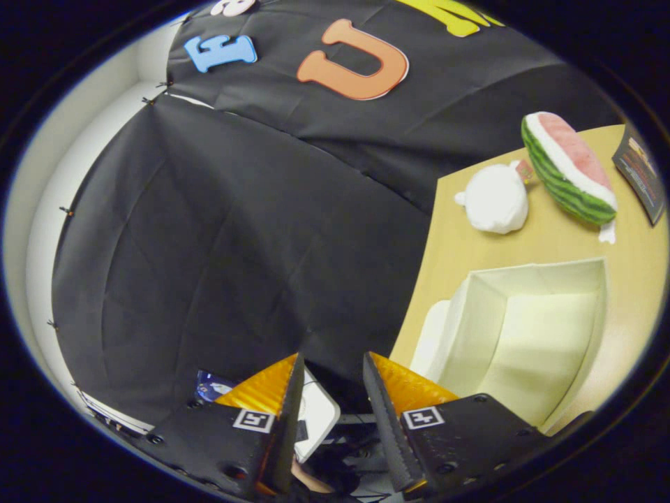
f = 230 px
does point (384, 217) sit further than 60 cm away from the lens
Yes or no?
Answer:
yes
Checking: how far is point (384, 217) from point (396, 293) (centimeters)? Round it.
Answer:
41 cm
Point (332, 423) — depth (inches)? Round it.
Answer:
21 in
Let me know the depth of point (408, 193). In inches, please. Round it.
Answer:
37 in
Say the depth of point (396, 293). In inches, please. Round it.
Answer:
40 in
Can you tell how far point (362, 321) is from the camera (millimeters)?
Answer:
974 mm
